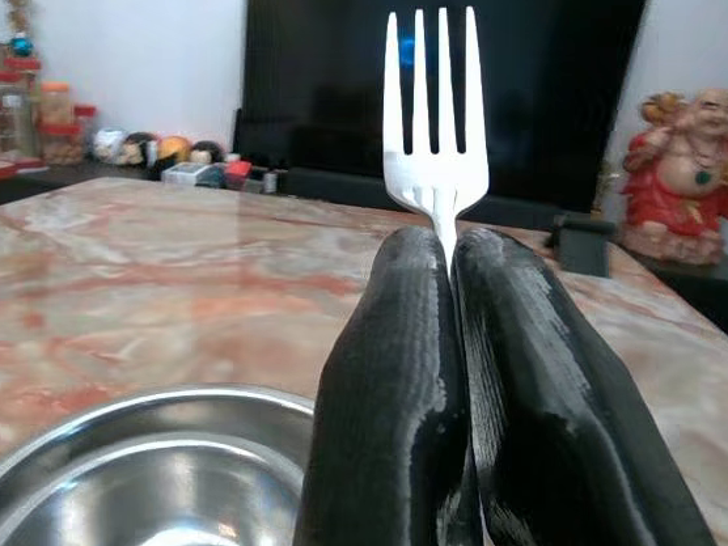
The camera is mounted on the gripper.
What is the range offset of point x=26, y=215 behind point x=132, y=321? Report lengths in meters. 0.237 metres
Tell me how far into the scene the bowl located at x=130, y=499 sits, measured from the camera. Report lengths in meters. 0.219 metres
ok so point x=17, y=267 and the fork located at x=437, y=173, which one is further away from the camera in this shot Point x=17, y=267
